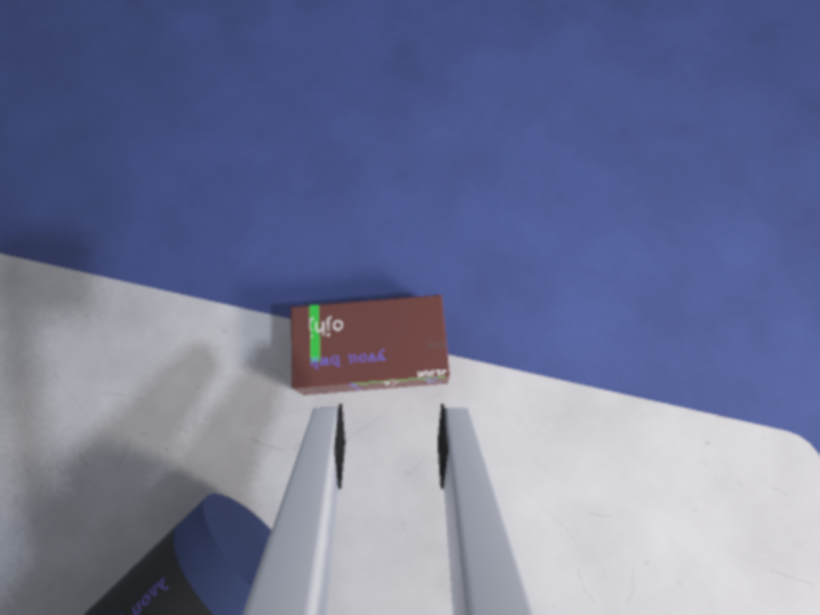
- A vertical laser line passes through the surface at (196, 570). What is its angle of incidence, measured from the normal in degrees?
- 15 degrees
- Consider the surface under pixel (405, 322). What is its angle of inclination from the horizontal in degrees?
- 0 degrees
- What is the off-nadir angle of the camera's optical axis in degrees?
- 17 degrees
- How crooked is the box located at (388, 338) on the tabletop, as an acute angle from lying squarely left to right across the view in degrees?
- 4 degrees
